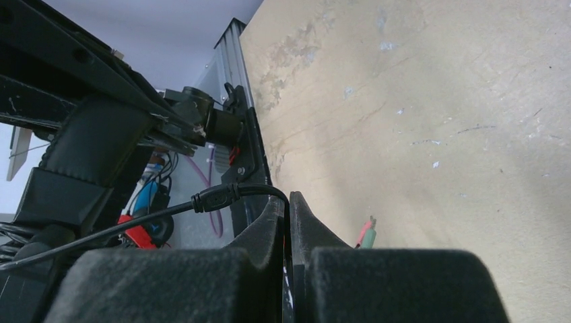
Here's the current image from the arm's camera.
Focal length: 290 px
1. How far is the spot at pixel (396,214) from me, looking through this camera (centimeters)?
30.0 centimeters from the camera.
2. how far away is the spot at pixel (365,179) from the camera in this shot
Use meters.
The depth is 0.336 meters.
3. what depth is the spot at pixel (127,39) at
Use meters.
Somewhere near 0.651 meters.
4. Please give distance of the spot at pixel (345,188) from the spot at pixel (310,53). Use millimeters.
Estimated: 223 millimeters.
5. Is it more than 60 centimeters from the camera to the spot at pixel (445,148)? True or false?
false
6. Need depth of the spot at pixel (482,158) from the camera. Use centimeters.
I'd say 24.9 centimeters.
